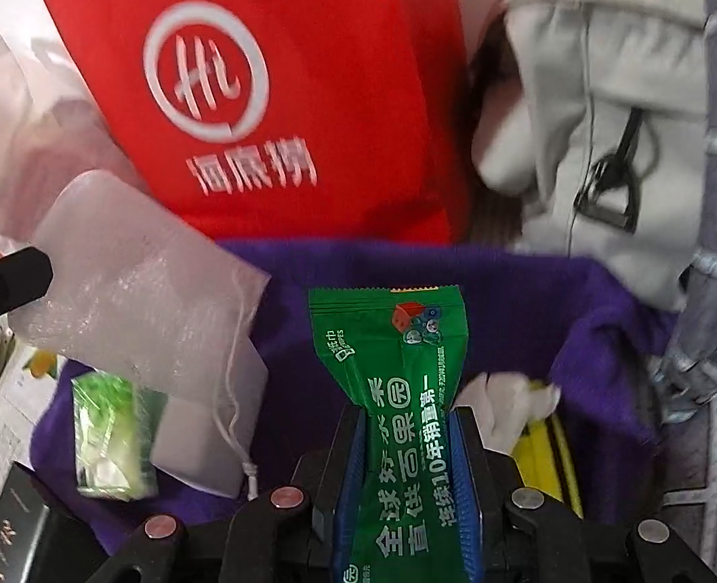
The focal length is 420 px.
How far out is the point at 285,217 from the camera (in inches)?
10.18

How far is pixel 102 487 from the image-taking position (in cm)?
19.2

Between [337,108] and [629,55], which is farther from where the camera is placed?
[337,108]

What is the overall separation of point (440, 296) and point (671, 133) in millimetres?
128

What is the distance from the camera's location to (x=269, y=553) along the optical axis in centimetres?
6.2

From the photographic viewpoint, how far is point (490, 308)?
21.1cm

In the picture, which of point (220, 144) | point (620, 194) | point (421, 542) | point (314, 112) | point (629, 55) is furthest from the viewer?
point (220, 144)

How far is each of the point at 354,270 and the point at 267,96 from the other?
112 mm

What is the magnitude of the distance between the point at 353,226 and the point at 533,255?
0.104 meters

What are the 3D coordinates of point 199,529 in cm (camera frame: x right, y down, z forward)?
(-3.5, 4.9, 7.3)

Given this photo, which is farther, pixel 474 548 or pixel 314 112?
pixel 314 112

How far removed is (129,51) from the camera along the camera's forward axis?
7.47 inches

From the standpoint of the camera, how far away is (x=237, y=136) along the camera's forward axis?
0.719ft

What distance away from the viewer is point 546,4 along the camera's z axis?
0.446ft

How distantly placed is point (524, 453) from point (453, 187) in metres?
0.149

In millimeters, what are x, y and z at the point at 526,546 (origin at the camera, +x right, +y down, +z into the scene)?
(31, 48, 63)

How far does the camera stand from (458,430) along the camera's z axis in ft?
0.341

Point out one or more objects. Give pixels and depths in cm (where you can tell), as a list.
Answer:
- clear bag (142, 272)
- green wet-wipe packet (400, 394): 12.1 cm
